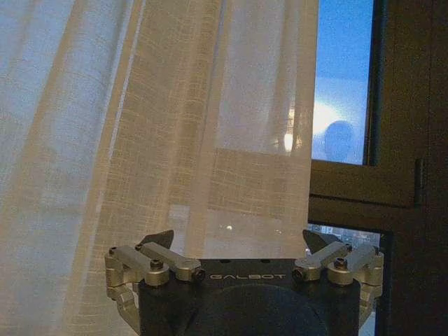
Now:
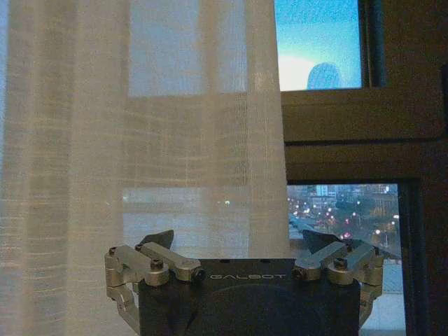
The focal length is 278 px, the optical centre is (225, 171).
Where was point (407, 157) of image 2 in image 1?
[389, 217]
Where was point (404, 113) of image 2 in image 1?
[389, 187]
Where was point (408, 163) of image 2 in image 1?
[389, 220]
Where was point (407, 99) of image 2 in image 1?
[392, 178]
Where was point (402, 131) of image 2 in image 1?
[386, 199]
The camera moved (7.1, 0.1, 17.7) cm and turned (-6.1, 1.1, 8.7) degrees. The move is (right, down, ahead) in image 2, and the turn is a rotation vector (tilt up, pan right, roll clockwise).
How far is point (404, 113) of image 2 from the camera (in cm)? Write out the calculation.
Match in image 1: (389, 187)
Lens distortion: small
Without the rotation = (389, 187) rotated by (6.1, -1.1, -8.7) degrees = (381, 133)
Disparity in x = 381 - 404 = -23 px
Pixels from centre = 381 - 225 = 156 px
Depth = (focal length * move right - pixels from centre * move ahead) / disparity = (278 * 7.1 - 156 * 17.7) / (-23) = (1973.8 - 2761.2) / (-23) = -787.4 / (-23) = 34.2 cm
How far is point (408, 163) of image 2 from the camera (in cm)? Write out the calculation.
Match in image 1: (389, 220)
Lens distortion: small
Without the rotation = (389, 220) rotated by (6.1, -1.1, -8.7) degrees = (384, 165)
Disparity in x = 384 - 408 = -24 px
Pixels from centre = 384 - 225 = 159 px
Depth = (focal length * move right - pixels from centre * move ahead) / disparity = (278 * 7.1 - 159 * 17.7) / (-24) = (1973.8 - 2814.3) / (-24) = -840.5 / (-24) = 35.0 cm
